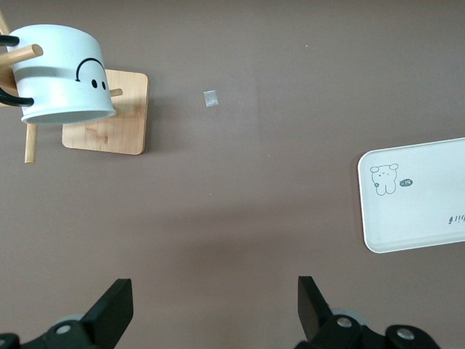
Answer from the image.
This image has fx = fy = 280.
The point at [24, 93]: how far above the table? 29.0 centimetres
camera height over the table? 57.4 centimetres
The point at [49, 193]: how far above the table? 0.0 centimetres
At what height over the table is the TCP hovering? 41.5 centimetres
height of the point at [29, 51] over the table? 33.1 centimetres
